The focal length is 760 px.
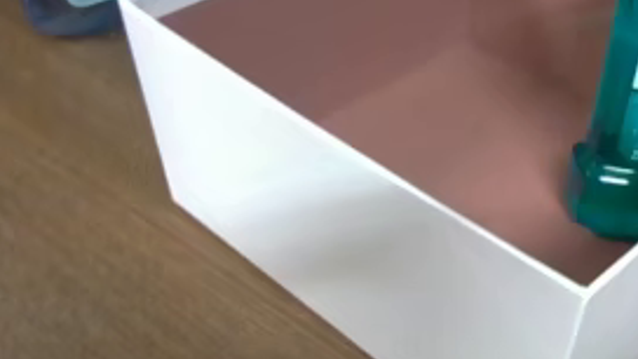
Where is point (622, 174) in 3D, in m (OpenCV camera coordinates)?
(0.118, -0.003, 0.283)

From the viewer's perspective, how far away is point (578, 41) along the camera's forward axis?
364 mm

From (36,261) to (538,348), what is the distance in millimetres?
211

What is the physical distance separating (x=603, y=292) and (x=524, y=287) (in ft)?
0.065

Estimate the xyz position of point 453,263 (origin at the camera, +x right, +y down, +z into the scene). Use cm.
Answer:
(3.7, 2.3, 20.2)

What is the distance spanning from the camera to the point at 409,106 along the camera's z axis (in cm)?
38.3

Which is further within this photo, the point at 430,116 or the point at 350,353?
the point at 430,116

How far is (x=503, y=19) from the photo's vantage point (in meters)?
0.399

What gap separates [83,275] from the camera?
1.025 feet

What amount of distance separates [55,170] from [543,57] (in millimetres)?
238

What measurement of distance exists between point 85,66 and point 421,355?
0.261m

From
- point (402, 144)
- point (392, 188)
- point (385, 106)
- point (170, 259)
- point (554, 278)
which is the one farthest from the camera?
point (385, 106)

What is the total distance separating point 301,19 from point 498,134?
0.105m

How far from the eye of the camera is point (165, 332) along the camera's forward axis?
0.288 meters

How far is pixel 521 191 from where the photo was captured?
0.331 m

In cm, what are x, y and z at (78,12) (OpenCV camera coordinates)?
(-12.2, -8.6, 44.0)

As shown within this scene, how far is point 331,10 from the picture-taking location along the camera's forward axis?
13.91 inches

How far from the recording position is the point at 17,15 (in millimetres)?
471

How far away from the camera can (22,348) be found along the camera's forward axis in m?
0.287

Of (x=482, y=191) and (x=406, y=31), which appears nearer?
(x=482, y=191)

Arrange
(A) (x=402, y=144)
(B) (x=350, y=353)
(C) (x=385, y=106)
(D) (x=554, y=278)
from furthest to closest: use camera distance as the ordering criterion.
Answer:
(C) (x=385, y=106)
(A) (x=402, y=144)
(B) (x=350, y=353)
(D) (x=554, y=278)

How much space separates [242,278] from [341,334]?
0.158ft

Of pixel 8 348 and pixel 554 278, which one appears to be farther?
pixel 8 348
